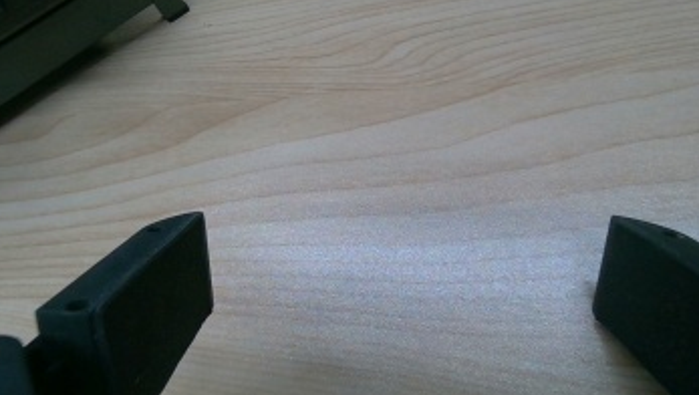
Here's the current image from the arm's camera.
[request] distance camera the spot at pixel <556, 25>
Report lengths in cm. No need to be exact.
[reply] 12 centimetres
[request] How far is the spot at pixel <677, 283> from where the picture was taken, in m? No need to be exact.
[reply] 0.06 metres
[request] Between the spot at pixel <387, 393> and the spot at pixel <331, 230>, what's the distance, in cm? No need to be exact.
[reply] 4 centimetres
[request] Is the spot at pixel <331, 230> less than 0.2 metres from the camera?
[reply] yes
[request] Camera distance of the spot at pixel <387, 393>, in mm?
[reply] 82 millimetres
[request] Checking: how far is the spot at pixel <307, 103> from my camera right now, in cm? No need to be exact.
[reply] 13 centimetres
